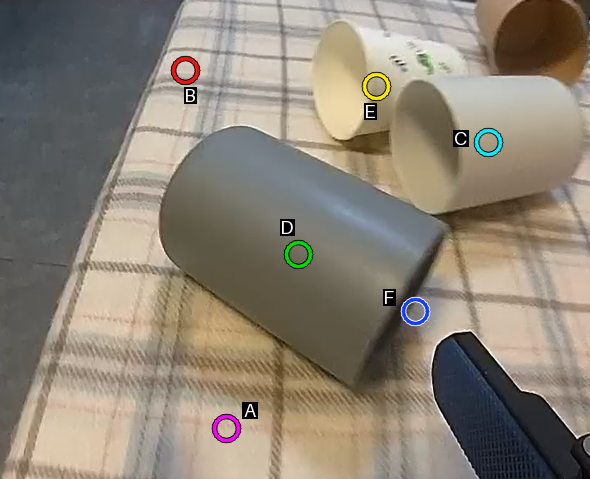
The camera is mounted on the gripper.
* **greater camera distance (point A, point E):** point E
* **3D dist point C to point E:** 7.2 centimetres
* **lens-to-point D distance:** 18.4 centimetres
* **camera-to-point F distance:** 24.5 centimetres
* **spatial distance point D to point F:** 8.8 centimetres
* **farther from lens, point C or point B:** point B
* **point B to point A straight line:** 26.2 centimetres
